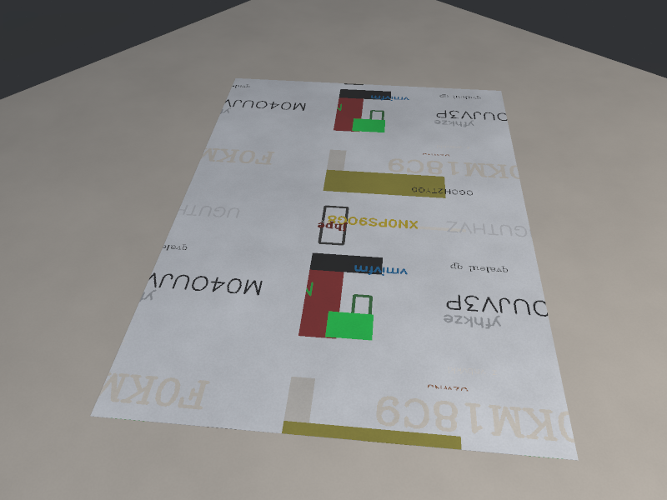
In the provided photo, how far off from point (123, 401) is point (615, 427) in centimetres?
21.7

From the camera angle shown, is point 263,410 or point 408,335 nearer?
point 263,410

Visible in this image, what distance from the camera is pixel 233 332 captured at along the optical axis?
0.283 meters

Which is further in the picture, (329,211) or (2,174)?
(2,174)

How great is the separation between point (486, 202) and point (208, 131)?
0.199m

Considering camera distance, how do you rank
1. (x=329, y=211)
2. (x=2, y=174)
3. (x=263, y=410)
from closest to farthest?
(x=263, y=410)
(x=329, y=211)
(x=2, y=174)

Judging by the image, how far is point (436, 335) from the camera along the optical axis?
282mm

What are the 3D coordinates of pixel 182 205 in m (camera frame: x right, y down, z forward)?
(-0.093, -0.027, 0.350)

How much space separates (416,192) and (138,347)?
0.187 metres

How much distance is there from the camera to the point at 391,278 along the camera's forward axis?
30.8cm

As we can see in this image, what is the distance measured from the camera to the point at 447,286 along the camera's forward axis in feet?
0.998

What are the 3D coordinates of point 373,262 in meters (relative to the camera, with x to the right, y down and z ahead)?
(0.022, 0.007, 0.317)

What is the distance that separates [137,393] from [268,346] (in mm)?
63

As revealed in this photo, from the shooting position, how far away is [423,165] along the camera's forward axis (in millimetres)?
378

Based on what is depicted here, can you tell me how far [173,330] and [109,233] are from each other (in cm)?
8.6

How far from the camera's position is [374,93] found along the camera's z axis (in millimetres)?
442

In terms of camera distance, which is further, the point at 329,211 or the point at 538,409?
the point at 329,211

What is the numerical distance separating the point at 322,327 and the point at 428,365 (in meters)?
0.055

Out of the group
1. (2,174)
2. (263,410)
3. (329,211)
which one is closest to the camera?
(263,410)

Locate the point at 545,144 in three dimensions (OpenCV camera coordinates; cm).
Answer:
(14.7, -7.3, 39.5)

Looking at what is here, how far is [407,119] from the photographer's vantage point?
41.6 cm

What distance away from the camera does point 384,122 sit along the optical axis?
41.3cm

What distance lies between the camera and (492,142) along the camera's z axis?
39.6 cm
